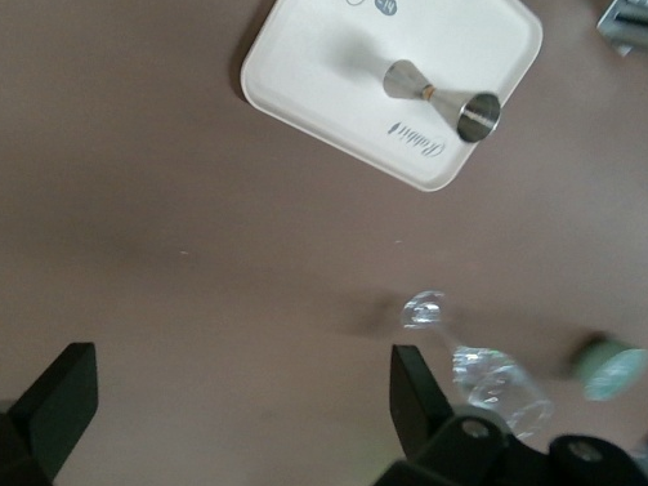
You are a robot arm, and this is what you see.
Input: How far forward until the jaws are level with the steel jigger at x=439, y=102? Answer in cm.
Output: 29.6 centimetres
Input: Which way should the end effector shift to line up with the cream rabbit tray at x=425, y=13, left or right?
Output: right
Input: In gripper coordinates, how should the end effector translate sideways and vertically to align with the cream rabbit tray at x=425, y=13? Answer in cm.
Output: right 15.9 centimetres, up 20.3 centimetres
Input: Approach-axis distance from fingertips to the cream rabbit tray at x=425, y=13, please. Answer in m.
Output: 0.345 metres
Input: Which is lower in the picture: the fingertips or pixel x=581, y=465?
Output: pixel x=581, y=465
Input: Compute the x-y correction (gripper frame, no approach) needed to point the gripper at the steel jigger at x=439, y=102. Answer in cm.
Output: right 15.9 centimetres, up 11.2 centimetres
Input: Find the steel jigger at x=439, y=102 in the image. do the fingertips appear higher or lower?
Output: lower
